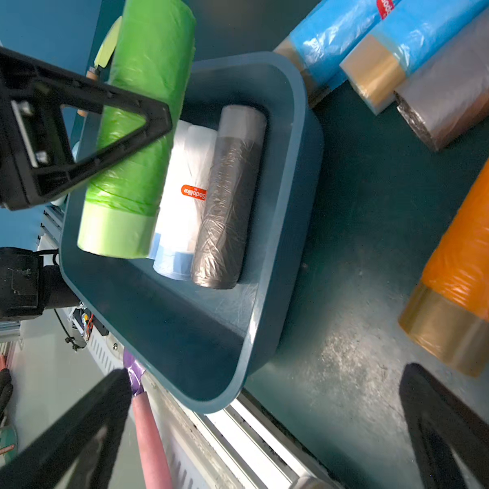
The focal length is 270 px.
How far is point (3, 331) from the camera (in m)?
0.659
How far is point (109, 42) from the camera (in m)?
0.521
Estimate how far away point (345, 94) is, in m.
0.233
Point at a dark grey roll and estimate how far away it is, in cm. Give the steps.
Location: (219, 250)
Endpoints: (207, 193), (252, 201)
Size in pixels = √((252 - 207)² + (201 - 193)²) = 46 px
True size ≈ 4.2 cm
Distance from the camera = focal length × true size / size in pixels = 270 × 4.2 / 46 = 24.7 cm
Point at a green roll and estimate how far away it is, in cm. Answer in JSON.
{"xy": [154, 49], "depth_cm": 15.7}
